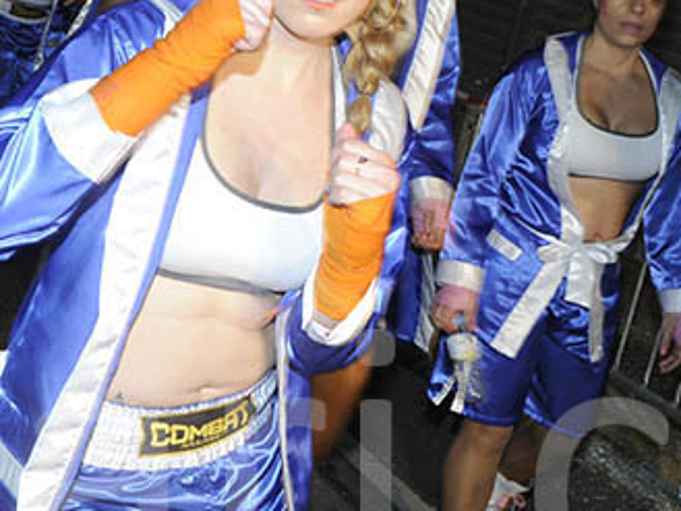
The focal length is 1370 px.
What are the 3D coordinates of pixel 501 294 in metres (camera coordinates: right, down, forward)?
(0.49, 0.12, 4.43)

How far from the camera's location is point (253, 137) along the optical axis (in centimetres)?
244

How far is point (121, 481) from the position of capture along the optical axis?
8.02 feet

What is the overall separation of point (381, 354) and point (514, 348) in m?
1.03

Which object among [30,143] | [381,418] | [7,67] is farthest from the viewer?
[7,67]

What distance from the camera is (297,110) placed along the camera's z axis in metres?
2.54

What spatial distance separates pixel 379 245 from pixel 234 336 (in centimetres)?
33

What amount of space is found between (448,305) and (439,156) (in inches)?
19.8

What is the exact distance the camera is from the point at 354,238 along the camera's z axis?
2.38 meters

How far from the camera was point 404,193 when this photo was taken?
302 centimetres

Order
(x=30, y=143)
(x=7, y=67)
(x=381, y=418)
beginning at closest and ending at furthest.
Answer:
(x=30, y=143) → (x=381, y=418) → (x=7, y=67)

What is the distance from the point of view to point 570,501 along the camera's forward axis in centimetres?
592

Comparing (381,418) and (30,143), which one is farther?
(381,418)

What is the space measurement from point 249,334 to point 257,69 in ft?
1.61

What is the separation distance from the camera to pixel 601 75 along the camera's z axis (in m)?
4.48

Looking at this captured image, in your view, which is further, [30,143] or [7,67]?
[7,67]

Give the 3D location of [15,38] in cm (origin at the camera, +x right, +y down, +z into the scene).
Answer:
(-196, -131, 805)

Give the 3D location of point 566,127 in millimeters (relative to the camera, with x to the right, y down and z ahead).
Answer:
(688, -402, 4358)

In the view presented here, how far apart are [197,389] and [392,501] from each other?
300 cm

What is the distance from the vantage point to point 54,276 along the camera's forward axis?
2.34 metres

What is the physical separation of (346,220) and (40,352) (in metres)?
0.58

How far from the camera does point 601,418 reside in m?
6.38
